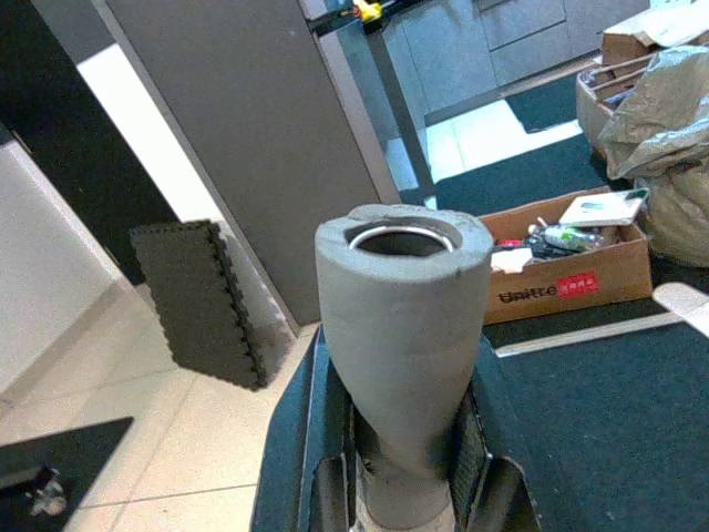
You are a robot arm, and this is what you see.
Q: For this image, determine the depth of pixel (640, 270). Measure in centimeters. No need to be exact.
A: 108 cm
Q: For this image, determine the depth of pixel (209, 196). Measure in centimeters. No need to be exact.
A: 137 cm
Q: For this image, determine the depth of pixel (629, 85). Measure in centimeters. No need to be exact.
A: 138 cm
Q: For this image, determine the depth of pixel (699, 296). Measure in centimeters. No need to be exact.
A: 106 cm
